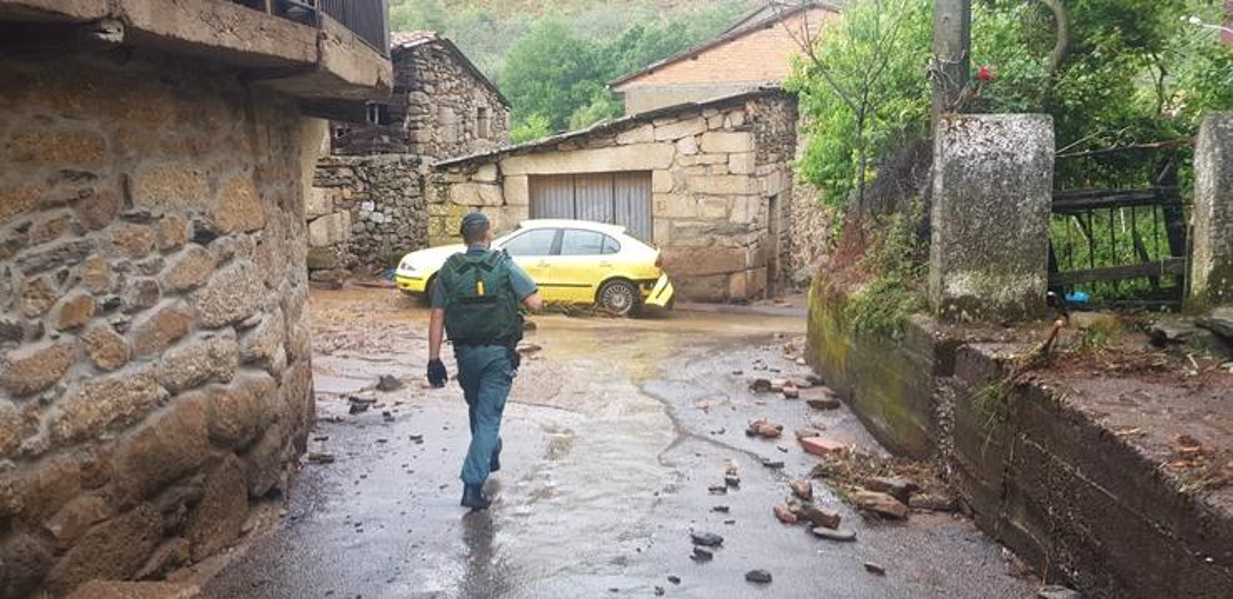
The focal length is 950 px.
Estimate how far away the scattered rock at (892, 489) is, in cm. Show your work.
Opposite edges: (866, 478), (913, 494)
Physical size ≈ 28.2 cm
Size in pixels = sqrt((913 - 866)^2 + (494 - 478)^2) = 50 px
Distance = focal length * physical size / size in pixels = 950 * 28.2 / 50 = 535.8 cm
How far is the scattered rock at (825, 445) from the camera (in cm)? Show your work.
Opposite edges: (798, 440), (844, 449)
Physical size ≈ 31.0 cm
Size in pixels = sqrt((844 - 798)^2 + (449 - 440)^2) = 47 px
Distance = focal length * physical size / size in pixels = 950 * 31.0 / 47 = 626.6 cm
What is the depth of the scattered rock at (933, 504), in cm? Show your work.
Opposite edges: (908, 501), (957, 504)
Physical size ≈ 26.8 cm
Size in pixels = sqrt((957 - 908)^2 + (504 - 501)^2) = 49 px
Distance = focal length * physical size / size in pixels = 950 * 26.8 / 49 = 519.6 cm
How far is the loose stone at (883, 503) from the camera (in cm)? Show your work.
Opposite edges: (851, 495), (908, 514)
Physical size ≈ 32.3 cm
Size in pixels = sqrt((908 - 851)^2 + (514 - 495)^2) = 60 px
Distance = focal length * physical size / size in pixels = 950 * 32.3 / 60 = 511.4 cm
